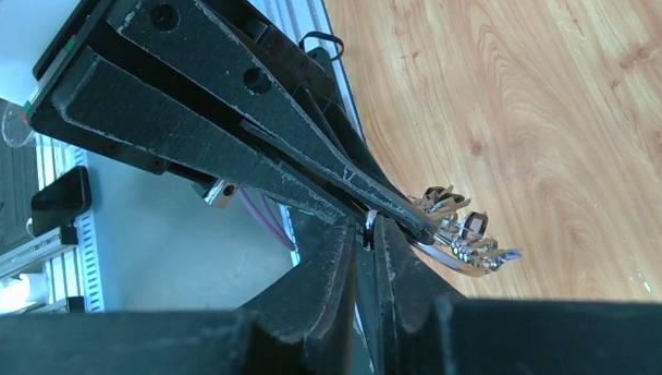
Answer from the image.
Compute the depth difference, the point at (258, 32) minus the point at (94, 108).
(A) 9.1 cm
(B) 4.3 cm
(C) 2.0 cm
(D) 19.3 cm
B
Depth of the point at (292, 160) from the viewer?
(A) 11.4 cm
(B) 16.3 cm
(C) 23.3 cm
B
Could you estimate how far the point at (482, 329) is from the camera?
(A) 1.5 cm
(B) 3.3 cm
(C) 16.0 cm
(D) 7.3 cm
B
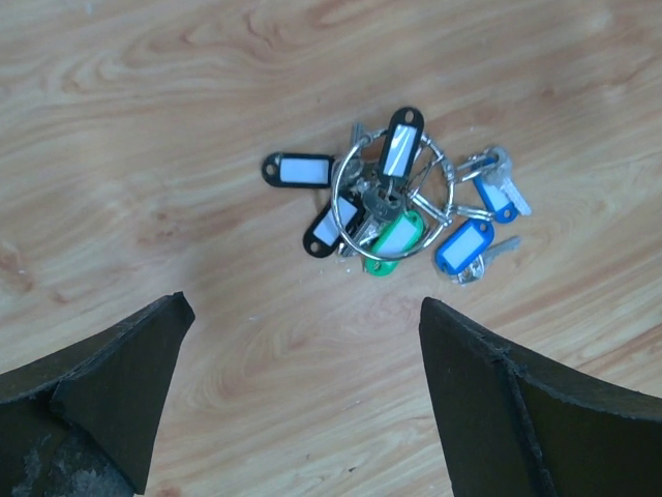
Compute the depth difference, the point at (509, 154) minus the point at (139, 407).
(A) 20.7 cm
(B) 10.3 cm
A
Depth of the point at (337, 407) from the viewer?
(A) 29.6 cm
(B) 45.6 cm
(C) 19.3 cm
A
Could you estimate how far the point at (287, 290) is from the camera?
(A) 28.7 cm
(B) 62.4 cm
A
